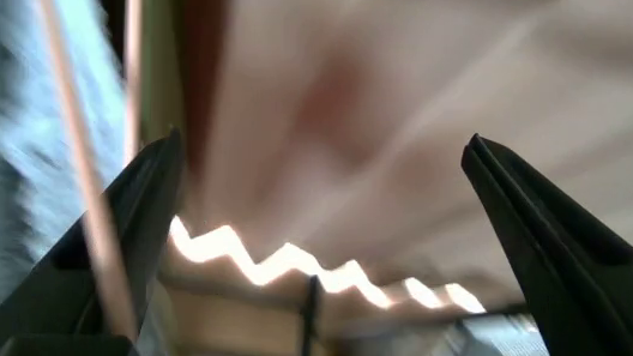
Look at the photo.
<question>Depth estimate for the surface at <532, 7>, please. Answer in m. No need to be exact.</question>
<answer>Approximately 0.31 m.</answer>
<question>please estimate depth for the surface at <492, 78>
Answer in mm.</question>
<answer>About 384 mm from the camera.</answer>
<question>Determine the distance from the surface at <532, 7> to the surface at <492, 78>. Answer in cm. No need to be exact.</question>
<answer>Close to 8 cm.</answer>
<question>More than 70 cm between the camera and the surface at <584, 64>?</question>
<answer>No</answer>
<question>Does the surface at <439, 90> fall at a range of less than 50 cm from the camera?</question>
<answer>Yes</answer>
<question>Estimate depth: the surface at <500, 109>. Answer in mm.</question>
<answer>About 424 mm.</answer>
